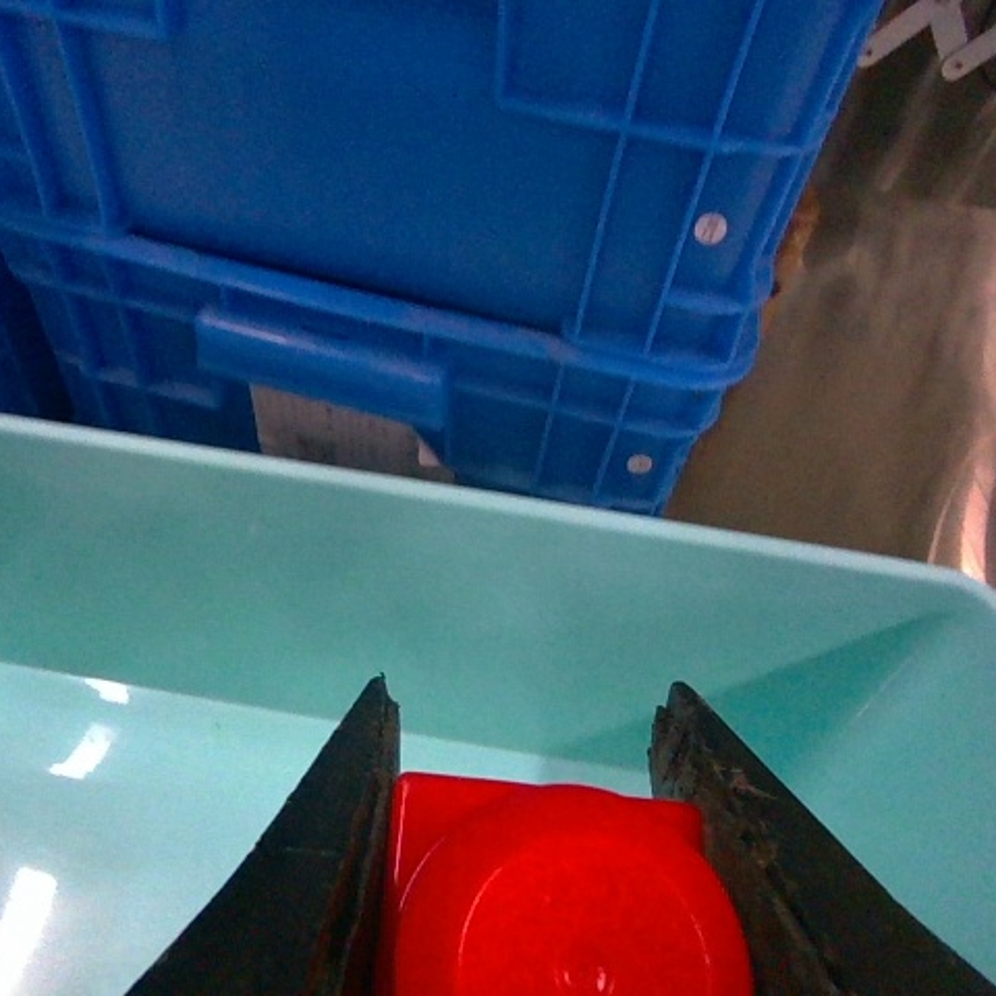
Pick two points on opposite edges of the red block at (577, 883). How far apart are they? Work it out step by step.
Physical size ≈ 2.9 cm
Edges: (384, 883), (723, 883)
Apparent size = 723 - 384 = 339 px
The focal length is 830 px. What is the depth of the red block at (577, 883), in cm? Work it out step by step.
Depth = focal length × physical size / apparent size = 830 × 2.9 / 339 = 7.1 cm
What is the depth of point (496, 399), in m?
0.327
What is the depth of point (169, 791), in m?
0.232
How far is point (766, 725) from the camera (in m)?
0.221
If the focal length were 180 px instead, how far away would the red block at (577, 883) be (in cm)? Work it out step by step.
Depth = focal length × physical size / apparent size = 180 × 2.9 / 339 = 1.5 cm
